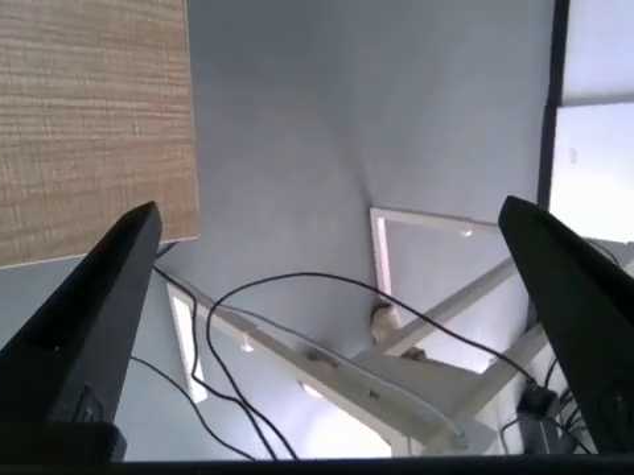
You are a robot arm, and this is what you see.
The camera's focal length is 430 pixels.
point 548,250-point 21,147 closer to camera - point 548,250
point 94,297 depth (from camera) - 83 millimeters
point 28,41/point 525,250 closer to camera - point 525,250
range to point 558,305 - 100 millimeters
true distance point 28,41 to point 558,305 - 235 millimeters
